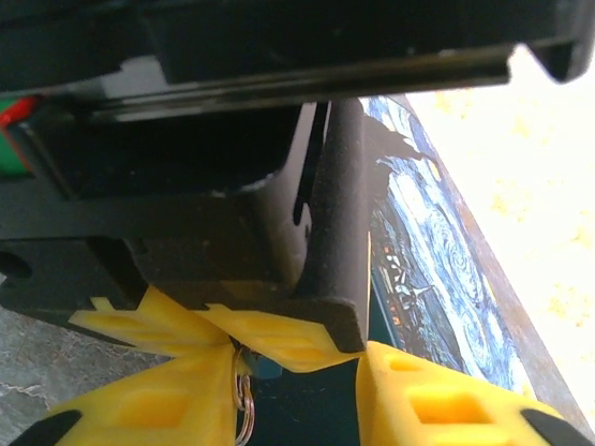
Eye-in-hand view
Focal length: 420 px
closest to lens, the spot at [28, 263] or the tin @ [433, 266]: The spot at [28, 263]
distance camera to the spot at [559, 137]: 0.456 meters
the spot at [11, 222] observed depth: 0.047 meters
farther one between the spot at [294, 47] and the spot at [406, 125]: The spot at [406, 125]
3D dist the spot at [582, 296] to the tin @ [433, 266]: 0.422 meters
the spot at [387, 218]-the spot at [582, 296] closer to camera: The spot at [387, 218]
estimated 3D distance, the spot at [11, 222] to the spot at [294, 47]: 0.038 meters
